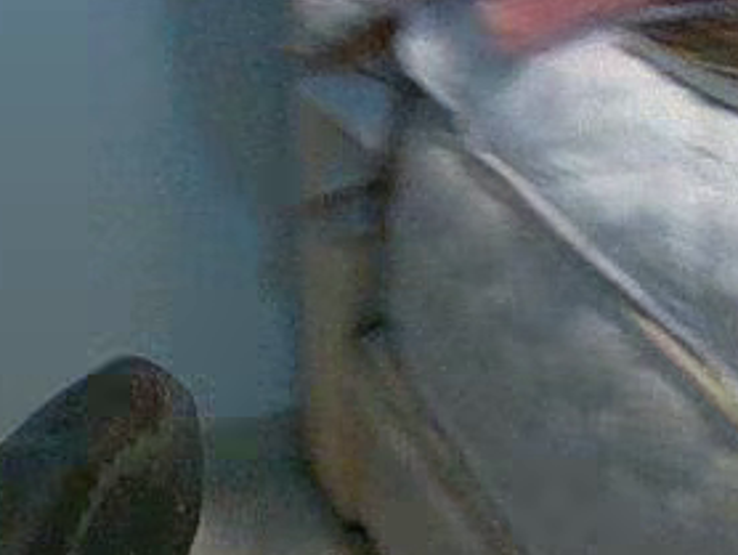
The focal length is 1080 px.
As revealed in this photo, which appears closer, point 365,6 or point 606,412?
point 606,412

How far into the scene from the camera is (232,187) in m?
1.026

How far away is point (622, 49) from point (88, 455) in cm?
63.6

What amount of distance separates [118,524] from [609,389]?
52.2 cm

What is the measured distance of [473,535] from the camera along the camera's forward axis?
78.6 centimetres

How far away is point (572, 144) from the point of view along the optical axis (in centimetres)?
63.2

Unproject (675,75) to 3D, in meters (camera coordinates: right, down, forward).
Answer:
(0.179, -0.118, 0.626)

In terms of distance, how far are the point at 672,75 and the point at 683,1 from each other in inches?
4.81

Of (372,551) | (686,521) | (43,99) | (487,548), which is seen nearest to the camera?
(686,521)

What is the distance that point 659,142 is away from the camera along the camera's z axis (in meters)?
0.586

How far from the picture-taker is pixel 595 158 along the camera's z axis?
2.007 feet

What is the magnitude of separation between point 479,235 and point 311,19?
0.197 metres

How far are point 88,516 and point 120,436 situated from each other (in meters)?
0.011

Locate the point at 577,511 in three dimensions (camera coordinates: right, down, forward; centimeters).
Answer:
(12.2, 13.8, 62.4)

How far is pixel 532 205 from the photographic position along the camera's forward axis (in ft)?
2.115

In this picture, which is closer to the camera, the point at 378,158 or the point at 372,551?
the point at 378,158

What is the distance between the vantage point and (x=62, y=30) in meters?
0.916

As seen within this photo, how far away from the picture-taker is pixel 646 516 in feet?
1.816

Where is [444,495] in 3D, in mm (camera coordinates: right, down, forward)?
(59, 170, 832)

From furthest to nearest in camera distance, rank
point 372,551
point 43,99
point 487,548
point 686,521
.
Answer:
point 372,551, point 43,99, point 487,548, point 686,521

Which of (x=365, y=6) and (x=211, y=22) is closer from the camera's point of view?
(x=365, y=6)

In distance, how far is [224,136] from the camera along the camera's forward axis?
3.276 feet

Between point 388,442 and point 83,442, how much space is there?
2.819ft
